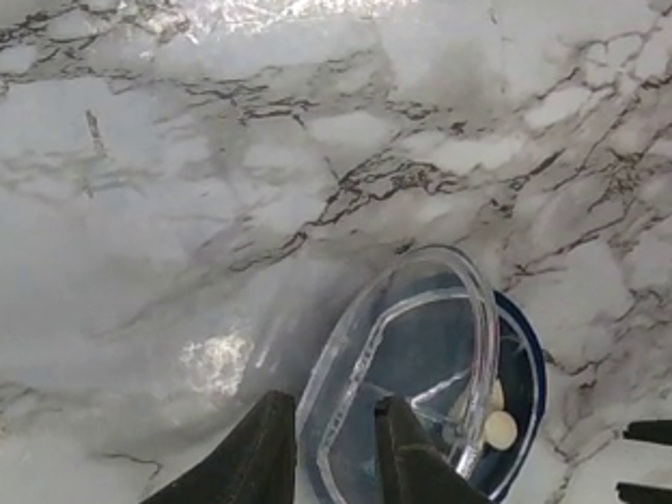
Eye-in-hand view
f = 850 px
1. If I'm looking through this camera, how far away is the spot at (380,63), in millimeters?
about 215 millimetres
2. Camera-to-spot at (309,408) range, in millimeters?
about 212 millimetres
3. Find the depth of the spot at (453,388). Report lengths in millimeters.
about 219 millimetres
